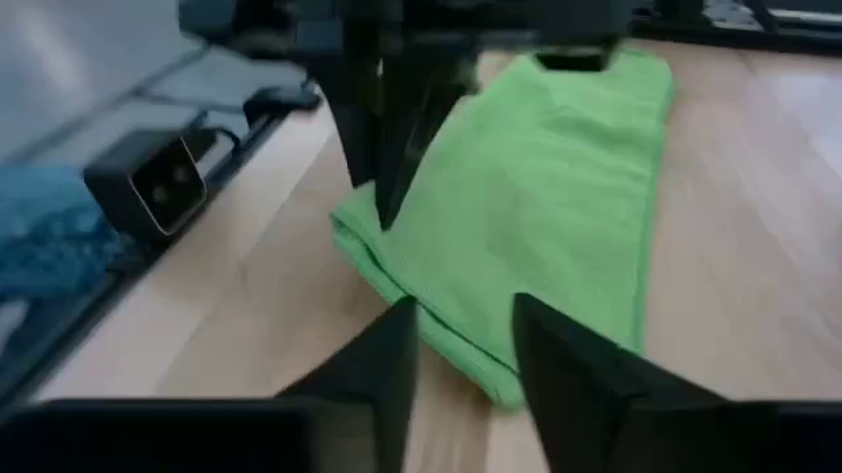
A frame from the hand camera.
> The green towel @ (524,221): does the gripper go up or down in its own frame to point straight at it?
Down
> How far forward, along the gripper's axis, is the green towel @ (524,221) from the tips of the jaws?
Roughly 142 mm
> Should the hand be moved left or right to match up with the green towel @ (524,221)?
Right
